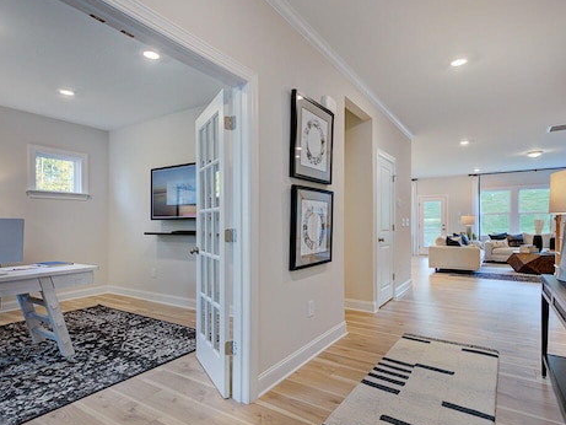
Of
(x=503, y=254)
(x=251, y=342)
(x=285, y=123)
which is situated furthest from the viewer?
(x=503, y=254)

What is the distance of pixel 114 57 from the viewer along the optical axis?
2940mm

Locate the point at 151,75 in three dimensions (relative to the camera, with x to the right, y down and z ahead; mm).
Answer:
(-1295, -1347, 3287)

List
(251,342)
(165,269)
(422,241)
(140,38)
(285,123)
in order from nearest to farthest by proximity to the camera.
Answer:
(140,38)
(251,342)
(285,123)
(165,269)
(422,241)

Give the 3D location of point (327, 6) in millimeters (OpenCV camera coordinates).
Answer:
(310, -1411, 2280)

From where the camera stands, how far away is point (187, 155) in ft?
13.8

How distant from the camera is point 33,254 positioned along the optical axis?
4.27 m

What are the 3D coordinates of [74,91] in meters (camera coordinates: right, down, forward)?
(-2.30, -1.33, 3.68)

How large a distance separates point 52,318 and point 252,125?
2254mm

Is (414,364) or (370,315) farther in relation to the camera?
(370,315)

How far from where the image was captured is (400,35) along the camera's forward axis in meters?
2.60

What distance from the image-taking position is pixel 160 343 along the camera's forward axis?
286 cm

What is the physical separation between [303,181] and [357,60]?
1.40 metres

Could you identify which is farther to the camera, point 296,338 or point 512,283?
point 512,283

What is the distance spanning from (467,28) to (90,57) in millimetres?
3146

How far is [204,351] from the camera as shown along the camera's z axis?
7.63 ft

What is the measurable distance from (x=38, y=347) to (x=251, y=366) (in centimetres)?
219

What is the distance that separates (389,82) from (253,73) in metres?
2.04

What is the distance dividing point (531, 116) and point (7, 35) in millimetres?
5896

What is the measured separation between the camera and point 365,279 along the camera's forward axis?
3.82 m

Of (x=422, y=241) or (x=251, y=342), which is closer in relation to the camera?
(x=251, y=342)

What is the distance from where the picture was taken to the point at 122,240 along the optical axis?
492 centimetres

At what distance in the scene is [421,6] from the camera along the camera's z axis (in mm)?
2253
